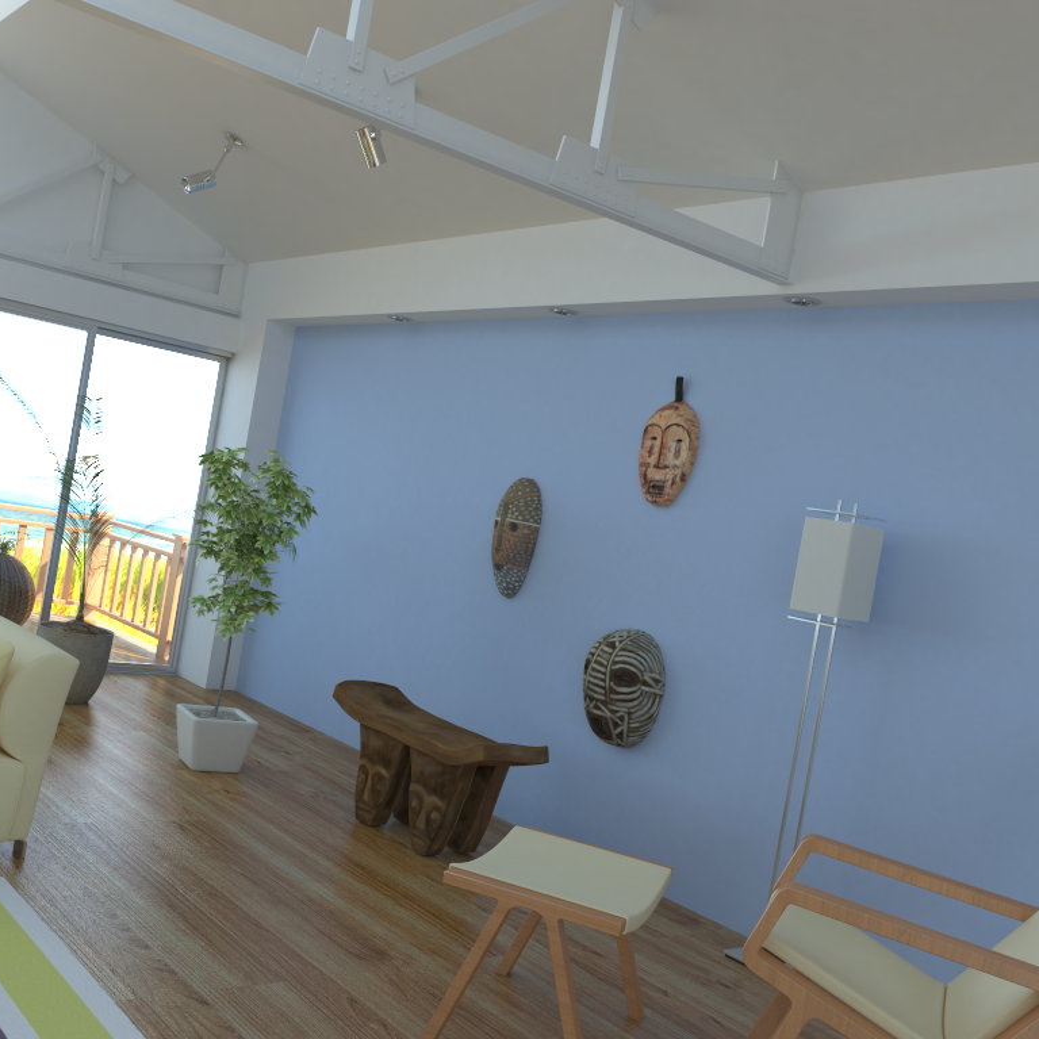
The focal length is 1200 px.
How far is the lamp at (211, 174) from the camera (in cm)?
578.4
